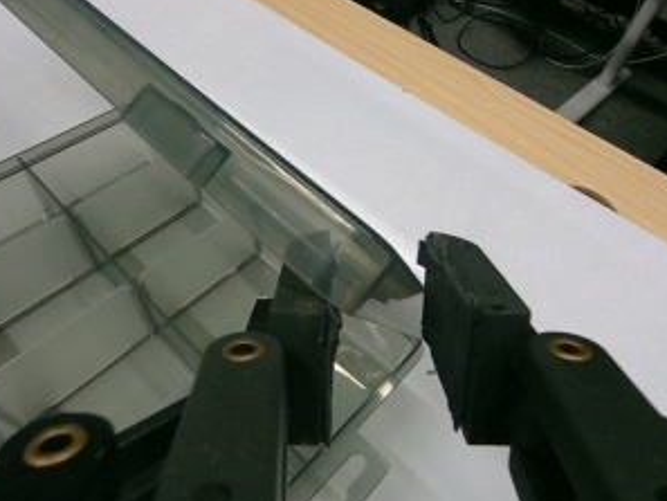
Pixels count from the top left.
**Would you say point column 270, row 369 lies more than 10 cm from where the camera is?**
No

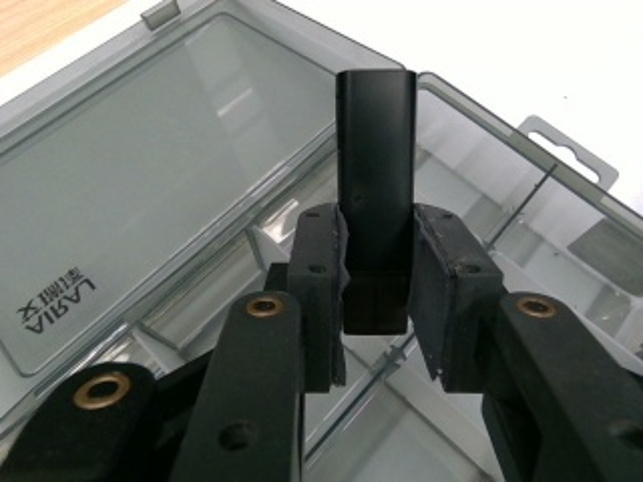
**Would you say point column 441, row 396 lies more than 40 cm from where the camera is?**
No

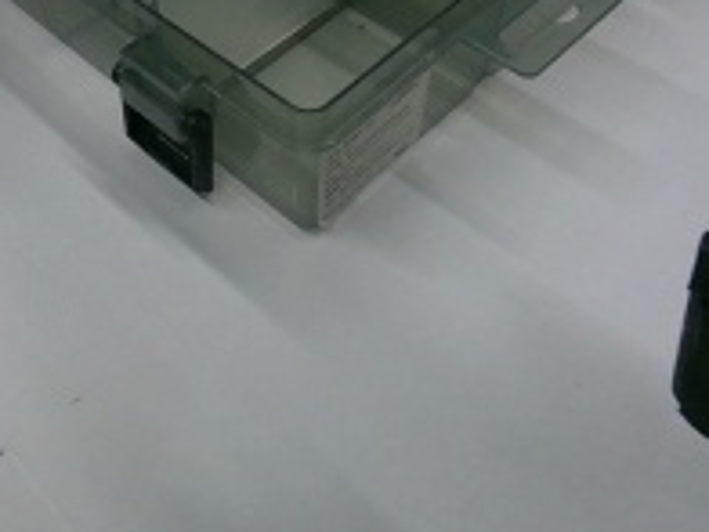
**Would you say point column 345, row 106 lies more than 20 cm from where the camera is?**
No

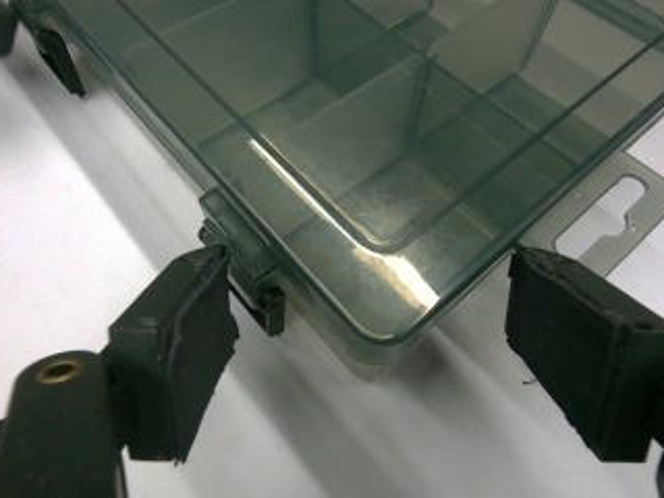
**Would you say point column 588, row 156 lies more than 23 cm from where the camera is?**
No

